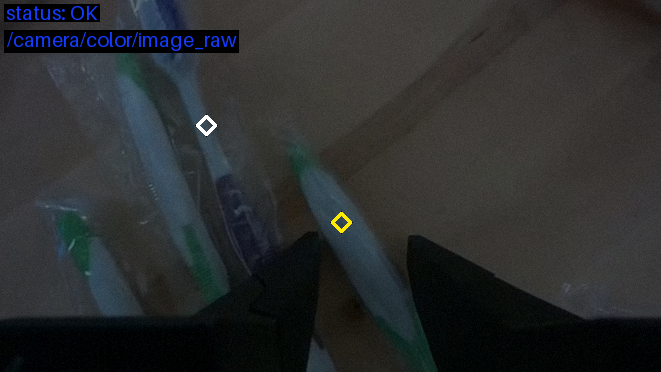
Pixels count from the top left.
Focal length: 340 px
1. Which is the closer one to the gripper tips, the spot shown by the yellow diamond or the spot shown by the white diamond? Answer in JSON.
{"answer": "spot shown by the yellow diamond"}
